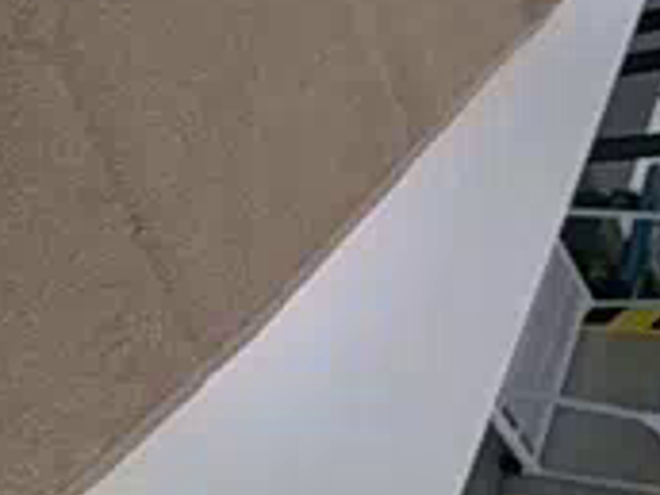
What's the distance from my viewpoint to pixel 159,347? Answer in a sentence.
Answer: Looking through the camera, pixel 159,347 is about 335 mm away.
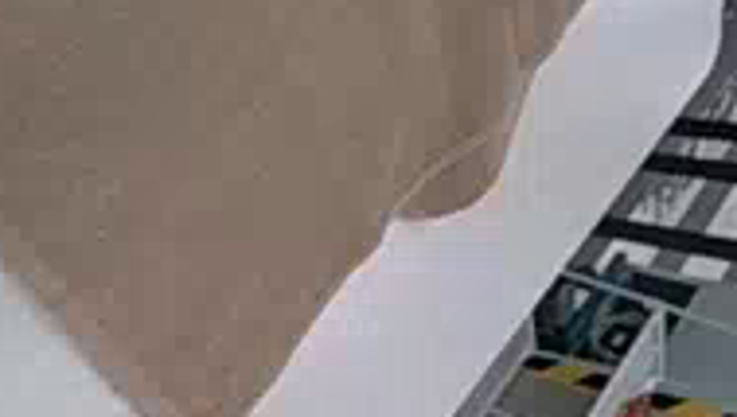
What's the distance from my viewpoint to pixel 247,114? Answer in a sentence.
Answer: Looking through the camera, pixel 247,114 is about 453 mm away.
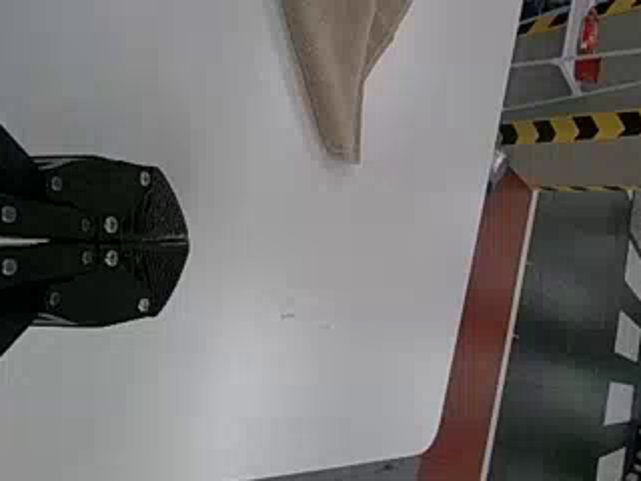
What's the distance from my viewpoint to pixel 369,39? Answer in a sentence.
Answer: Looking through the camera, pixel 369,39 is about 416 mm away.
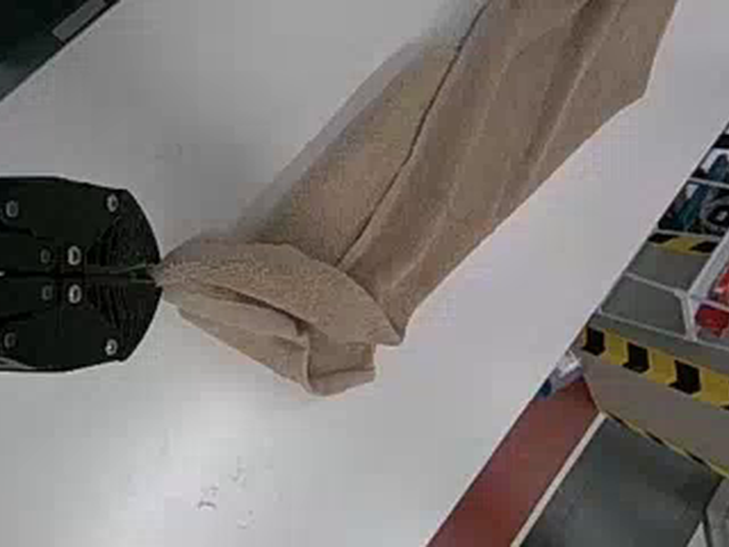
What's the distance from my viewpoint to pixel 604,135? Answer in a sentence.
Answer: Looking through the camera, pixel 604,135 is about 583 mm away.
